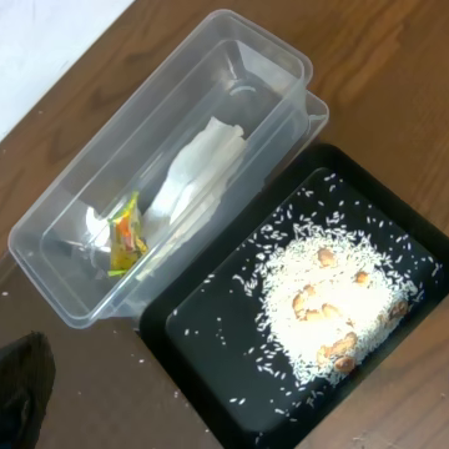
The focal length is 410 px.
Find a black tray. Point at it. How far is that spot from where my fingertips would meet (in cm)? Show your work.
Where the fingertips would meet: pixel (246, 371), depth ≈ 9.5 cm
Black tray: pixel (205, 304), depth ≈ 42.8 cm
Ahead = object depth − fingertip depth = 42.8 − 9.5 = 33.3 cm
Right of the fingertips ≈ -4.4 cm
Down from the fingertips ≈ 5.2 cm
Total distance = √(ahead² + right² + down²) = √(33.3² + (-4.4)² + 5.2²) = 34.0 cm
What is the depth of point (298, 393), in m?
0.383
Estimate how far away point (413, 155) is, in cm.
41.9
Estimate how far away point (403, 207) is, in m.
0.392
